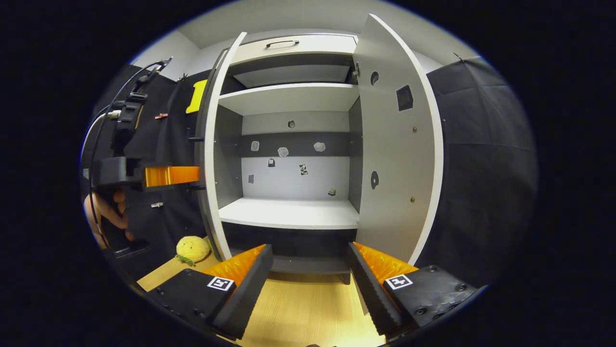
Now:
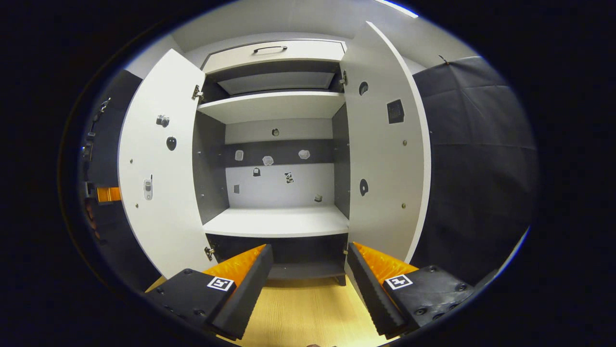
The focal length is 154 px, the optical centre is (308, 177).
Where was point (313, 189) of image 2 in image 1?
[327, 182]
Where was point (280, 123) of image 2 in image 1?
[296, 115]
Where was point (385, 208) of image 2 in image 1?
[394, 202]
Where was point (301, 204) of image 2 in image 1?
[314, 196]
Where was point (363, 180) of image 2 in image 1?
[374, 172]
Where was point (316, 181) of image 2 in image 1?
[330, 175]
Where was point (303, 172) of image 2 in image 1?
[318, 165]
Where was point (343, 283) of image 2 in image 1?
[348, 281]
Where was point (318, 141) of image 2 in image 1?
[334, 134]
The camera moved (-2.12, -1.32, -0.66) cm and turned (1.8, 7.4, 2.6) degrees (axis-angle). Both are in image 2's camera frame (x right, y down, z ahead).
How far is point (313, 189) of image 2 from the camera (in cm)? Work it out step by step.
Same point in image 1: (327, 182)
Lens distortion: small
Without the rotation = (327, 182) rotated by (-1.8, -7.4, -2.6) degrees = (307, 186)
Disparity in x = 307 - 313 = -6 px, too small to triangulate
Estimated depth ≈ 61.9 cm
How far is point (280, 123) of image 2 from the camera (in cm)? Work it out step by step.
Same point in image 1: (296, 115)
Lens distortion: too large to triangulate
Estimated depth ≈ 57.7 cm
